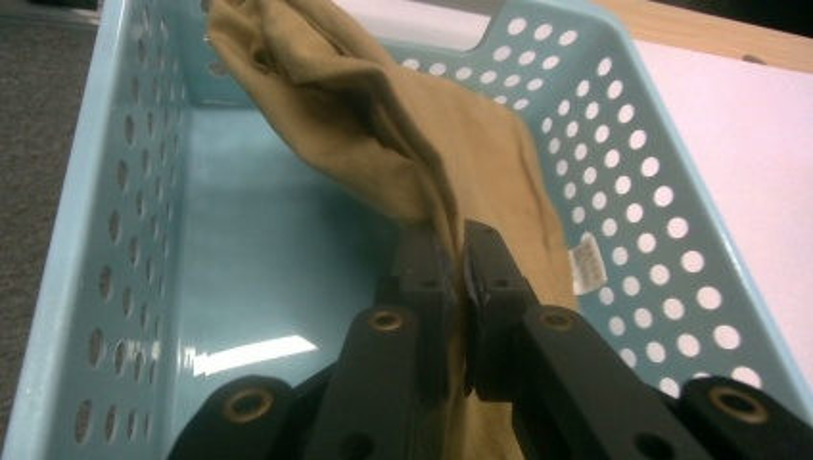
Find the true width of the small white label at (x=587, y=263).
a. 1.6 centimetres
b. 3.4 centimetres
a
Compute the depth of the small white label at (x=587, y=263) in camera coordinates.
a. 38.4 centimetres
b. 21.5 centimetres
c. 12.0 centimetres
b
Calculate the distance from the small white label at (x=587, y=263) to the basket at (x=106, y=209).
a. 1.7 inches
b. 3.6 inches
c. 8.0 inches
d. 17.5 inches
c
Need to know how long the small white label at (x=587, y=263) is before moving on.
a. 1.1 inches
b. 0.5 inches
a
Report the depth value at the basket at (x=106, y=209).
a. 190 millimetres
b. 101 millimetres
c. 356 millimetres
b
